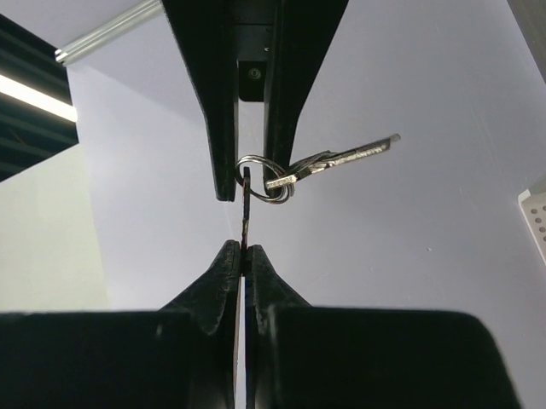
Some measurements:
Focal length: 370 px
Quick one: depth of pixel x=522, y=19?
59.5cm.
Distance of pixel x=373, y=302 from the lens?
67.1cm.
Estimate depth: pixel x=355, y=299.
68.1cm.
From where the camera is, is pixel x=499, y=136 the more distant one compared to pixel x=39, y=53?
No.
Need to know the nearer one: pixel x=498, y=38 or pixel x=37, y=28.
Pixel x=498, y=38.
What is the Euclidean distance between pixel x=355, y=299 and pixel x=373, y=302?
3.1cm.
